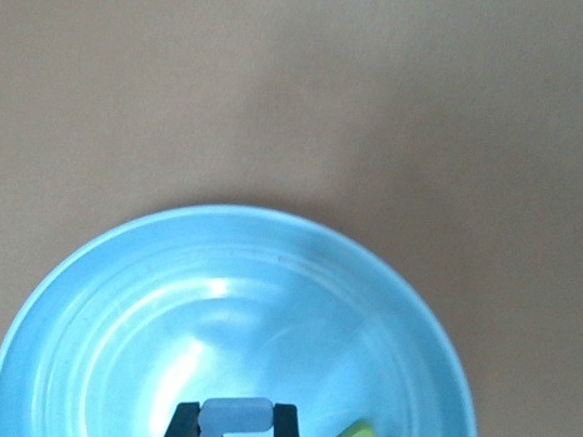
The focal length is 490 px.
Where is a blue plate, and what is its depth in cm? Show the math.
Location: (199, 303)
Edge pixels: (2, 343), (458, 362)
Size in pixels = √((458 - 2)² + (362 - 343)²) = 456 px
True size ≈ 17.9 cm
Distance = focal length · true size / size in pixels = 490 · 17.9 / 456 = 19.2 cm
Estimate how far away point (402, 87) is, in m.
0.20
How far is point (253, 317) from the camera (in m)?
0.21
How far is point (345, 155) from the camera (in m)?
0.20
